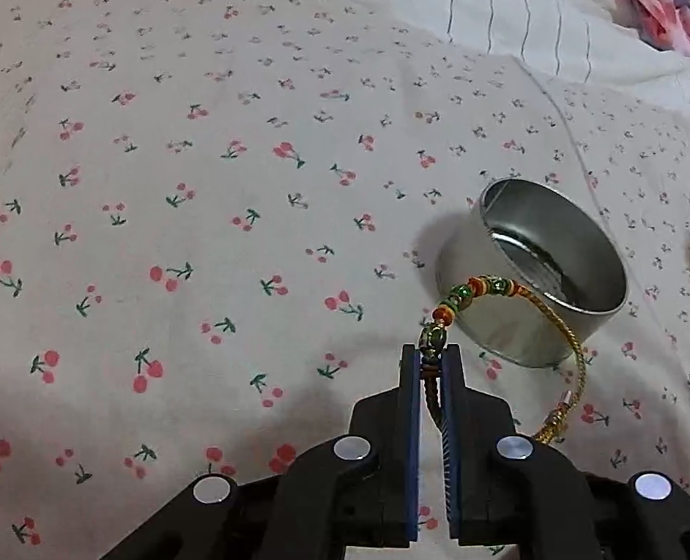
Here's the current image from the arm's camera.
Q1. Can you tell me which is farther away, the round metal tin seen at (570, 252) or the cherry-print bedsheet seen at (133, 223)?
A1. the round metal tin

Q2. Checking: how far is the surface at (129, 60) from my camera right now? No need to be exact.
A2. 10 in

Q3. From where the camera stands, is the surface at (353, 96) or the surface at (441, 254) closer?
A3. the surface at (441, 254)

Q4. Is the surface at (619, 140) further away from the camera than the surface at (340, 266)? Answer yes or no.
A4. yes

